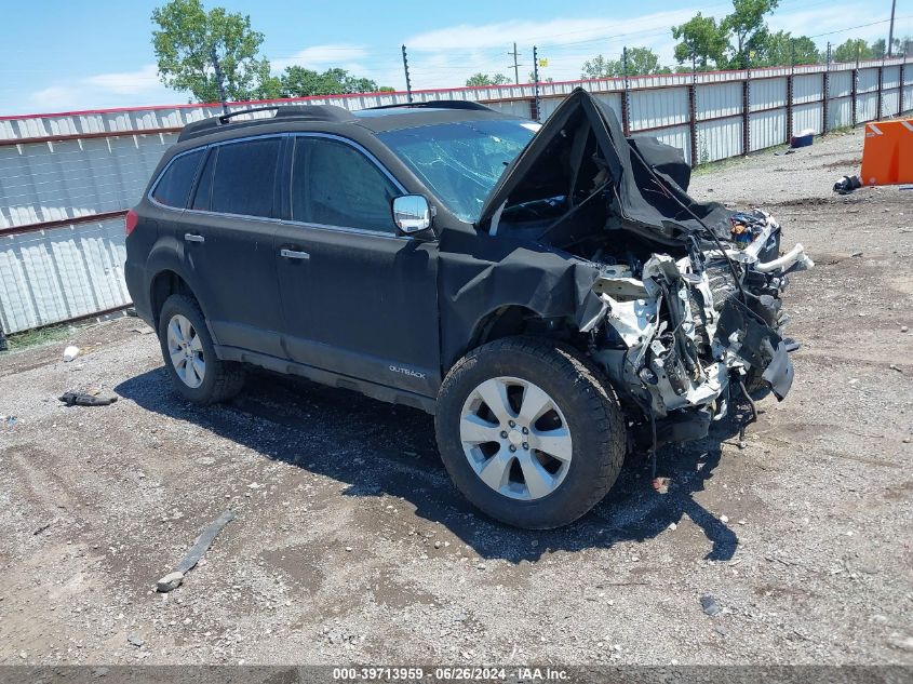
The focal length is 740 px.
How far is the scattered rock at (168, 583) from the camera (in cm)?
363.9
